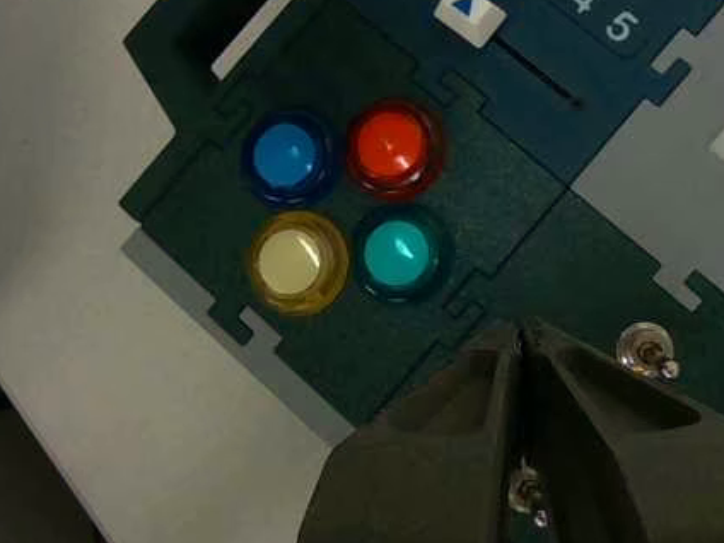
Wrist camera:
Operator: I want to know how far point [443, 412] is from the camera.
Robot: approximately 9.6 centimeters
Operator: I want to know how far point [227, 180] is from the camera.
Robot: approximately 24.3 centimeters
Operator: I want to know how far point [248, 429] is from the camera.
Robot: approximately 32.9 centimeters
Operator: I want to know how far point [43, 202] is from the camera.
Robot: approximately 35.4 centimeters
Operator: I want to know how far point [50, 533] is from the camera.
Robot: approximately 52.6 centimeters
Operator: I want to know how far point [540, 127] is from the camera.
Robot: approximately 21.8 centimeters
